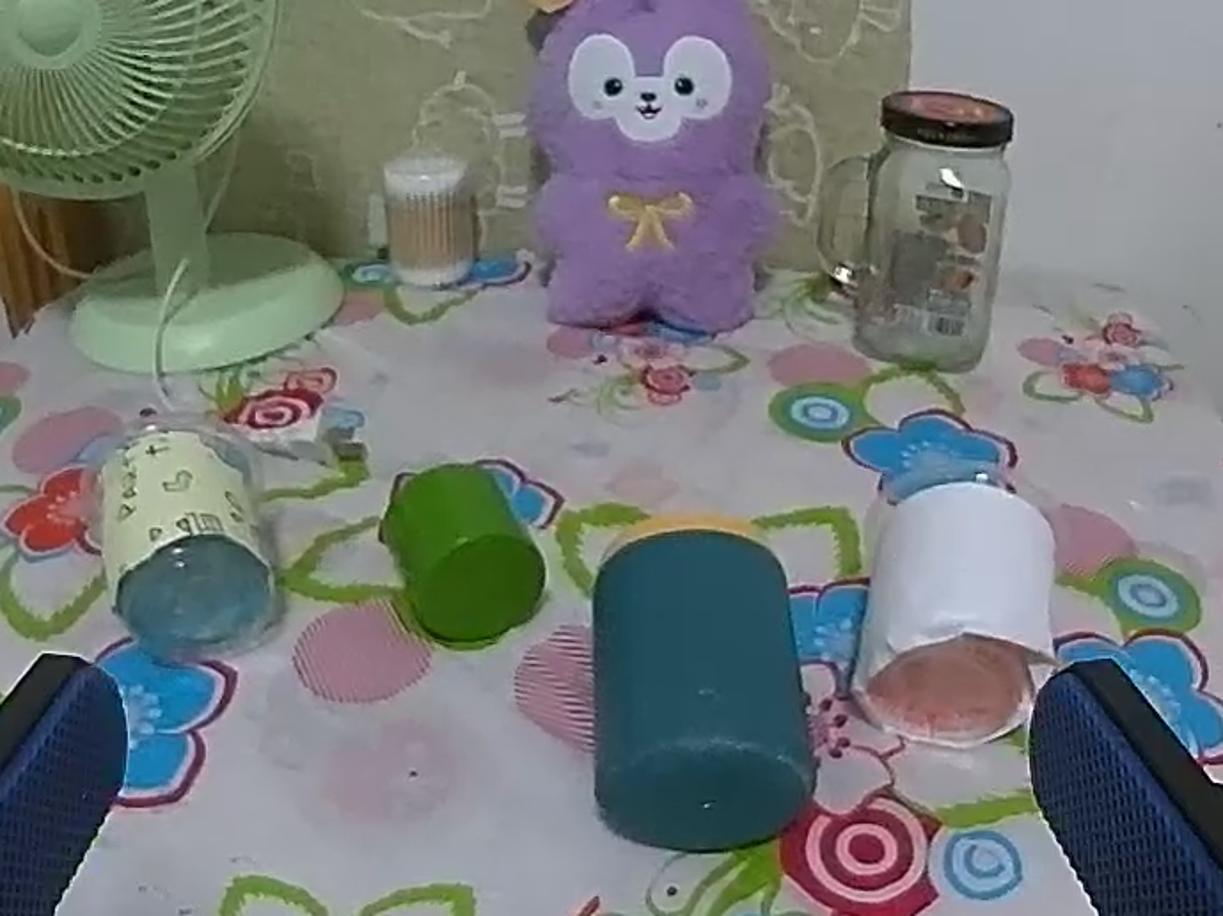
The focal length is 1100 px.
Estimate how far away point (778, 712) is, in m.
0.299
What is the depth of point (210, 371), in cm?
59.2
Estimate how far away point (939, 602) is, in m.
0.328
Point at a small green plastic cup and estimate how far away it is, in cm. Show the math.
Pixel: (469, 556)
Endpoints: (440, 466), (487, 644)
Size in pixels = sqrt((487 - 440)^2 + (644 - 466)^2) = 184 px
True size ≈ 6.9 cm
Depth = focal length * true size / size in pixels = 1100 * 6.9 / 184 = 41.2 cm
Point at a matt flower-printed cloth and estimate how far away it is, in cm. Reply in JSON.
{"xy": [405, 826], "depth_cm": 31.7}
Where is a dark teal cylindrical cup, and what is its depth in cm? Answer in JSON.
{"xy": [698, 686], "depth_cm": 30.2}
